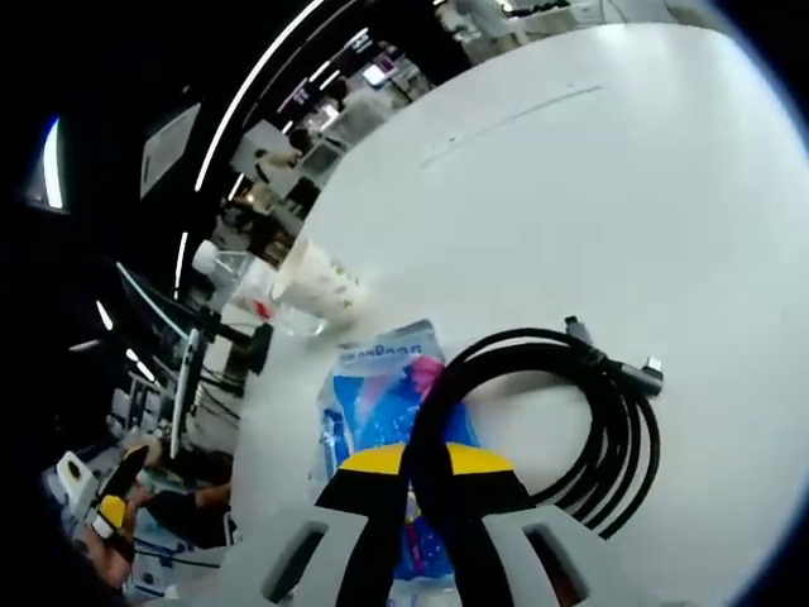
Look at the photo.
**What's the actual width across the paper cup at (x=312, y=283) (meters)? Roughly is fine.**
My estimate is 0.05 meters.

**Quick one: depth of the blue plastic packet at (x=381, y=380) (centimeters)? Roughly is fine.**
Roughly 16 centimeters.

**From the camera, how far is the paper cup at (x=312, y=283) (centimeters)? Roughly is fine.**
It's 22 centimeters away.

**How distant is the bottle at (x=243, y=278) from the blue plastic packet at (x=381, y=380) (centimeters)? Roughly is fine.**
Around 20 centimeters, point to point.

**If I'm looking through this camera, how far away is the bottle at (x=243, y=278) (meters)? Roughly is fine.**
Around 0.24 meters.

